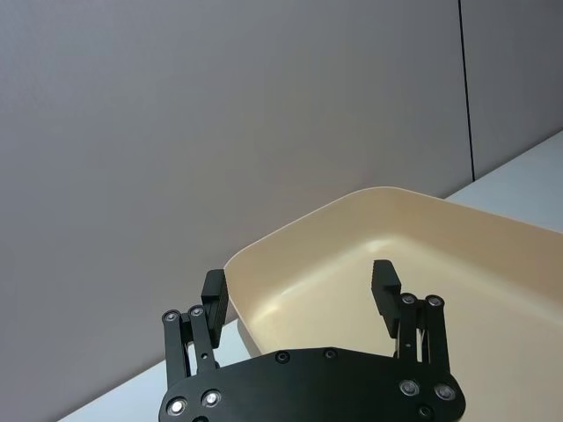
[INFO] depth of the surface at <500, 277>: 33.7 centimeters
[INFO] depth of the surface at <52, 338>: 32.1 centimeters
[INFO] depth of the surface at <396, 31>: 42.1 centimeters
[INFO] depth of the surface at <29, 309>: 30.5 centimeters
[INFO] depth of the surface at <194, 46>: 31.5 centimeters
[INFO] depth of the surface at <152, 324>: 36.8 centimeters
